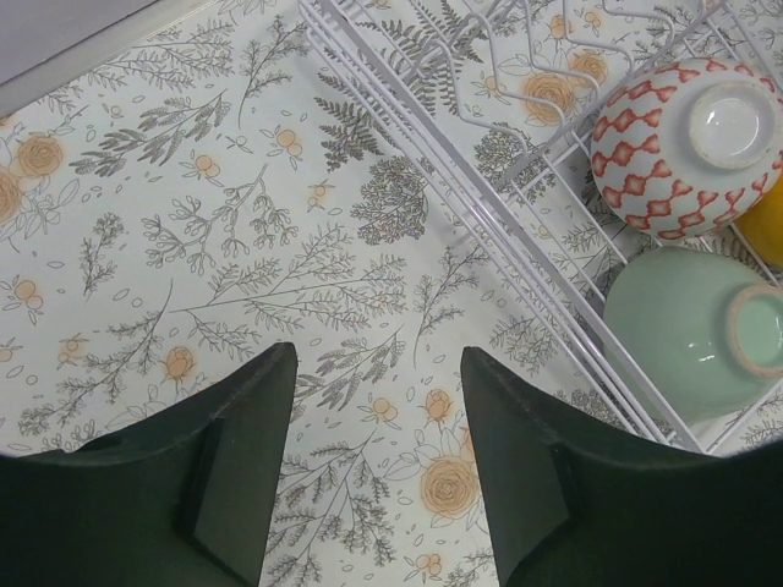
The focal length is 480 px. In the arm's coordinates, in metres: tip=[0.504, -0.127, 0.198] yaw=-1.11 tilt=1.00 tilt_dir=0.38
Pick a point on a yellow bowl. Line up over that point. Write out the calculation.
Yellow bowl: pixel (760, 223)
Where the gripper would land: (348, 356)
Offset right in the picture ≈ 0.278 m
Offset up in the picture ≈ 0.092 m
Picture right, in the arm's axes = (cos(yaw), sin(yaw)) = (cos(-1.11), sin(-1.11)) = (0.445, -0.896)
Picture up, in the arm's axes = (-sin(yaw), cos(yaw)) = (0.896, 0.445)
Move = offset right × picture right + offset up × picture up = 0.278 × (0.445, -0.896) + 0.092 × (0.896, 0.445) = (0.206, -0.208) m
Target = tip + move = (0.504, -0.127) + (0.206, -0.208) = (0.710, -0.335) m
Distance to move = √(0.206² + (-0.208)²) = 0.293 m
Lined up before moving (within 0.02 m)? 0.293 ≥ 0.02, so no
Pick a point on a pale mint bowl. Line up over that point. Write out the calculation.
Pale mint bowl: pixel (697, 318)
Where the gripper would land: (348, 356)
Offset right in the picture ≈ 0.197 m
Offset up in the picture ≈ 0.023 m
Picture right, in the arm's axes = (cos(yaw), sin(yaw)) = (cos(-1.11), sin(-1.11)) = (0.445, -0.896)
Picture up, in the arm's axes = (-sin(yaw), cos(yaw)) = (0.896, 0.445)
Move = offset right × picture right + offset up × picture up = 0.197 × (0.445, -0.896) + 0.023 × (0.896, 0.445) = (0.108, -0.166) m
Target = tip + move = (0.504, -0.127) + (0.108, -0.166) = (0.612, -0.293) m
Distance to move = √(0.108² + (-0.166)²) = 0.198 m
Lined up before moving (within 0.02 m)? 0.198 ≥ 0.02, so no
